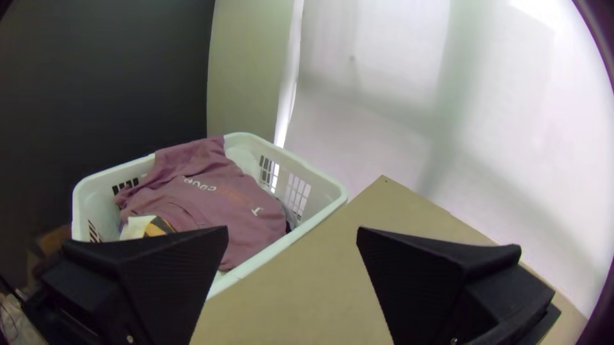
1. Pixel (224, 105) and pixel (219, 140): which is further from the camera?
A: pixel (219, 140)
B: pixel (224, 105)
B
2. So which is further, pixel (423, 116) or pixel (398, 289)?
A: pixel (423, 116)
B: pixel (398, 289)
A
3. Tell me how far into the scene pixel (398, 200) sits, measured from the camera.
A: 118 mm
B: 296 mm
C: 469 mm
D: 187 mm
C
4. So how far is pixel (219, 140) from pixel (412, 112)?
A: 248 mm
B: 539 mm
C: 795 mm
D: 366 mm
B
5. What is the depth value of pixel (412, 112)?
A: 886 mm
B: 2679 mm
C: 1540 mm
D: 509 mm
D
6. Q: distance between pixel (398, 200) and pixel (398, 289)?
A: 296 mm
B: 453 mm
B
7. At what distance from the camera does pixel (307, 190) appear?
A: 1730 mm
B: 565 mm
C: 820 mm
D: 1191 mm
B
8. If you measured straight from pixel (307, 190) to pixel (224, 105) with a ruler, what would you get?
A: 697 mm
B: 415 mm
A
